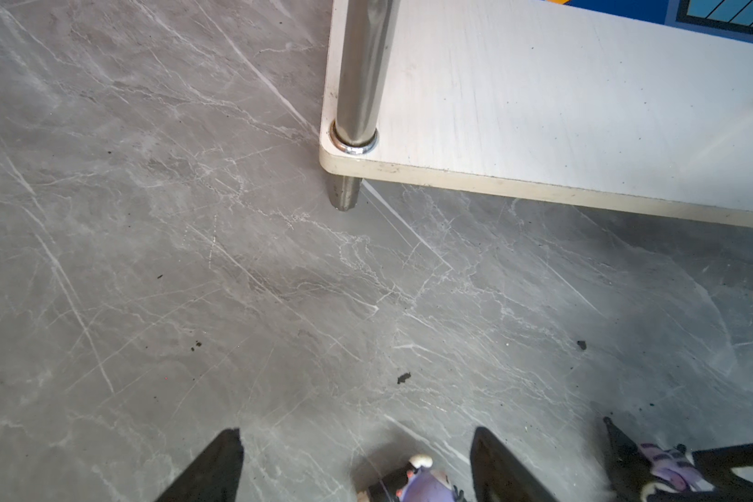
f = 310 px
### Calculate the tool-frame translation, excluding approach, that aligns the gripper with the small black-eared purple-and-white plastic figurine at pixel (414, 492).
3.2 centimetres right; 8.3 centimetres down

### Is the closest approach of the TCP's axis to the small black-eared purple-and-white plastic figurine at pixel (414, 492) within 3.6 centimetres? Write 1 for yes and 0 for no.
0

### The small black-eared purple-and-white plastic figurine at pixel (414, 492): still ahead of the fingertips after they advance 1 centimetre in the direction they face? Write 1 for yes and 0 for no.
1

